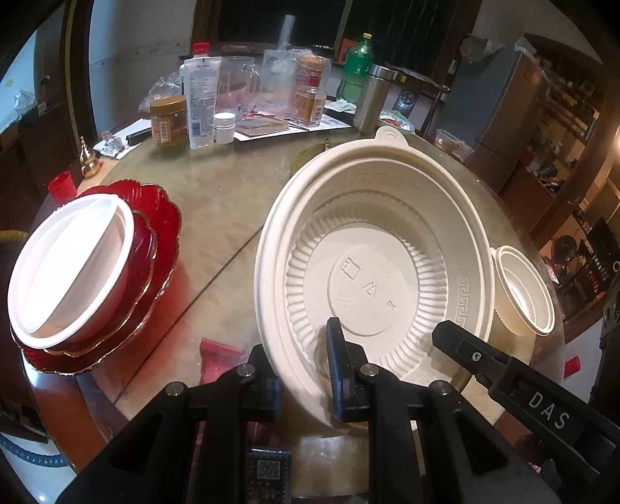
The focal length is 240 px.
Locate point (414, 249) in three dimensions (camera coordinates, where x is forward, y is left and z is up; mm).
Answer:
(150, -72, 9)

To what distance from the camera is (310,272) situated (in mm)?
127

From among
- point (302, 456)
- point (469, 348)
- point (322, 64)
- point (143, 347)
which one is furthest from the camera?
point (322, 64)

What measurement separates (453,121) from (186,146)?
1.761 meters

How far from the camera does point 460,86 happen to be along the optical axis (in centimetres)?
111.5

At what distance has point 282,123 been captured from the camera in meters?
0.414

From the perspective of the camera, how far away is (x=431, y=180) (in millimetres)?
120

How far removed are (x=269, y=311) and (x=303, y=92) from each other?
50.1 centimetres

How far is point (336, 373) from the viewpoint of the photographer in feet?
0.257

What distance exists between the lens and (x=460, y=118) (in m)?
1.195

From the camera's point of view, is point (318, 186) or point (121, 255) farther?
point (121, 255)

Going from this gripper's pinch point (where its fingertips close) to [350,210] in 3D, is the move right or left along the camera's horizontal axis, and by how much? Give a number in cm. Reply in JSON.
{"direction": "right", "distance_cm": 2.5}

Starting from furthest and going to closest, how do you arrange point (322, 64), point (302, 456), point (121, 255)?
point (322, 64) → point (302, 456) → point (121, 255)

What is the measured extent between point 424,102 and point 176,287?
5.253ft

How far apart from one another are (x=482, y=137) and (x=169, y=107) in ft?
5.339

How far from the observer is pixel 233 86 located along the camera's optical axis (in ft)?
1.160

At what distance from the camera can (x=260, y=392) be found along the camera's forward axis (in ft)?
0.235

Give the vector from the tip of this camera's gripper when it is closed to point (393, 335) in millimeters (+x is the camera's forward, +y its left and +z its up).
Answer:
(7, -54, -11)

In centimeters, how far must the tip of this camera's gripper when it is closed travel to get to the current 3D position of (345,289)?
2.9

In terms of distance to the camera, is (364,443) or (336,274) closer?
(336,274)

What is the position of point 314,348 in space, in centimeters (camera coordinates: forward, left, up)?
(11.7, -0.4, -4.4)

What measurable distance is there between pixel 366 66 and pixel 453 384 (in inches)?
37.46

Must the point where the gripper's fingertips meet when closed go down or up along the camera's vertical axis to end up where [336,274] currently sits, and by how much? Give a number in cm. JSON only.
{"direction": "up", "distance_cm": 2.8}

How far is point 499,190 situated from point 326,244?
7.150 feet

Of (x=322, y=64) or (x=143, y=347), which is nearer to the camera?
(x=143, y=347)

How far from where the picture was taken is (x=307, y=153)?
0.389 meters

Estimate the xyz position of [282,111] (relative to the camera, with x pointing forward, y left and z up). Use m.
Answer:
(0.461, 0.056, 0.341)
